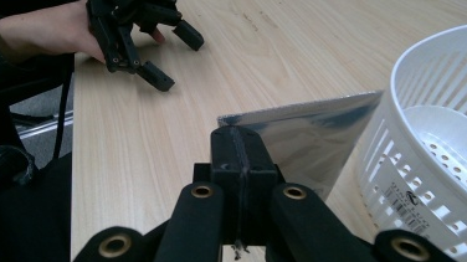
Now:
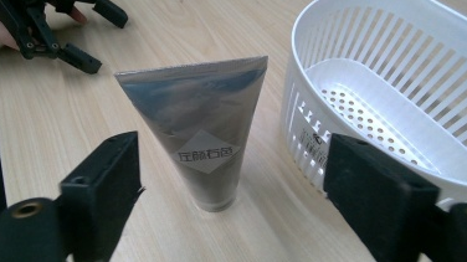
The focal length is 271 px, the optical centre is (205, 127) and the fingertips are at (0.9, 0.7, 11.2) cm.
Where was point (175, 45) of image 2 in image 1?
[246, 72]
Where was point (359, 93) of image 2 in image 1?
[457, 148]
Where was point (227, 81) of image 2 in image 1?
[336, 118]
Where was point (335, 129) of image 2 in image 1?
[443, 192]
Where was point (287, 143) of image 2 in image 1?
[363, 192]
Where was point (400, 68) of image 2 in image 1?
out of view
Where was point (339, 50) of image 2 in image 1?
[436, 97]
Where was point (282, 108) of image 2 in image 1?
[360, 154]
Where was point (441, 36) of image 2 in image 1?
out of view
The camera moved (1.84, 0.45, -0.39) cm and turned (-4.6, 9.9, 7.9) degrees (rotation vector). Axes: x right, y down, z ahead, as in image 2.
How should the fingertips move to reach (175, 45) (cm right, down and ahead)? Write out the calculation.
Same point in image 1: (246, 72)
Lens distortion: small
Without the rotation = (246, 72) rotated by (4.6, -9.9, -7.9) degrees = (190, 48)
Shift in x = 190 − 175 = 15 px
Pixels from centre = 190 − 205 = -15 px
Depth = (focal length × move right − pixels from centre × move ahead) / shift = (271 × 1.84 − (-15) × (-0.39)) / 15 = (498.64 − 5.85) / 15 = 492.79 / 15 = 32.9 cm
Right of the camera ≈ -3.7 cm
Down from the camera ≈ -10.1 cm
From the fingertips = (right, down, depth) − fingertips = (-3.7, -10.1, 32.9) − (0.9, 0.7, 11.2) = (-4.6, -10.8, 21.7) cm
Between the fingers? no
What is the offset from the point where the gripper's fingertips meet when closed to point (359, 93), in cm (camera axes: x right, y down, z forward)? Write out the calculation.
Same point in image 1: (457, 148)
Lens distortion: small
Without the rotation = (457, 148) rotated by (4.6, -9.9, -7.9) degrees = (381, 97)
Shift in x = 381 − 359 = 22 px
Pixels from centre = 381 − 205 = 176 px
Depth = (focal length × move right − pixels from centre × move ahead) / shift = (271 × 1.84 − 176 × (-0.39)) / 22 = (498.64 − (-68.64)) / 22 = 567.28 / 22 = 25.8 cm
Right of the camera ≈ 14.8 cm
Down from the camera ≈ -3.3 cm
From the fingertips = (right, down, depth) − fingertips = (14.8, -3.3, 25.8) − (0.9, 0.7, 11.2) = (13.9, -4.0, 14.6) cm
Between the fingers? no
